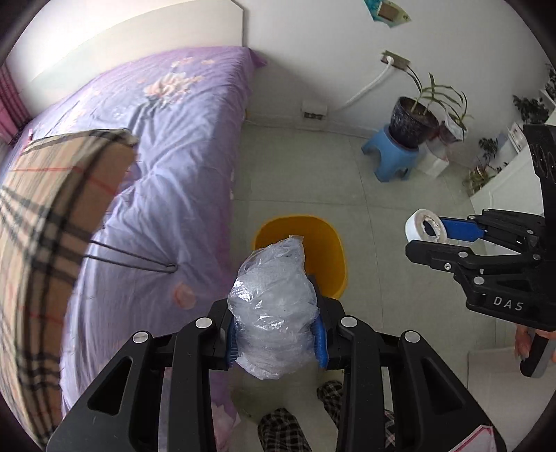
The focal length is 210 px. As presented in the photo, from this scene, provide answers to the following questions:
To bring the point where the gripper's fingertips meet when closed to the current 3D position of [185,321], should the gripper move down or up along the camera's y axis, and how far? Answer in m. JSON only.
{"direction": "down", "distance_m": 0.119}

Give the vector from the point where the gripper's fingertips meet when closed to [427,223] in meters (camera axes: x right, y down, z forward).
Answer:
(0.129, -0.039, 0.019)

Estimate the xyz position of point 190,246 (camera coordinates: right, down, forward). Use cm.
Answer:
(-15.5, 3.1, 35.8)

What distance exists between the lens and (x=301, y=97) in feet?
3.27

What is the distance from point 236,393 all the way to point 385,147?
4.287 feet

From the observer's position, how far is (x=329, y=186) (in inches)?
40.31

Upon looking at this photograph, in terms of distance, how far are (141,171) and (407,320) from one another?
3.675 feet

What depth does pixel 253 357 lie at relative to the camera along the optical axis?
77 mm

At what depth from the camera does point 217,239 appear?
41.4cm

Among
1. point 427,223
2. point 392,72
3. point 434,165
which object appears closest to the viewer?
point 427,223

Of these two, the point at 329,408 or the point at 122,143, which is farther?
the point at 329,408

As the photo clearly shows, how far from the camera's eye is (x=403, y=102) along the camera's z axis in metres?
0.79

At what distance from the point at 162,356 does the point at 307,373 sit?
0.80 m

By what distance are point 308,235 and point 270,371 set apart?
51.4 centimetres

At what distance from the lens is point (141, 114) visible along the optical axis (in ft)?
1.65

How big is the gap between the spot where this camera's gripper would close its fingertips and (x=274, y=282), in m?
0.05

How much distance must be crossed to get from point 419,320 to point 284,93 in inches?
52.32

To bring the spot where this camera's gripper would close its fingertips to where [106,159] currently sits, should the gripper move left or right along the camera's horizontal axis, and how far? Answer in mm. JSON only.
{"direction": "left", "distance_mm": 110}

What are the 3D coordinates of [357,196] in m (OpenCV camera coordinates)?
(0.405, -0.164, 1.016)

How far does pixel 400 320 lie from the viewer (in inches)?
30.45

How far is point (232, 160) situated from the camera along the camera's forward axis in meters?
0.53

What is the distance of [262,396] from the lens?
617mm

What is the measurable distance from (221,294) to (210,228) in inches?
4.96

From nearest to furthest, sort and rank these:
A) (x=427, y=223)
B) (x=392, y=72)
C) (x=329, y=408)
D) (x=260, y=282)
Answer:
1. (x=260, y=282)
2. (x=427, y=223)
3. (x=329, y=408)
4. (x=392, y=72)

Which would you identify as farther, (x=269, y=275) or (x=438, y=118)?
(x=438, y=118)

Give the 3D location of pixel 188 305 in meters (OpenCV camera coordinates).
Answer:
(-0.147, 0.127, 0.320)
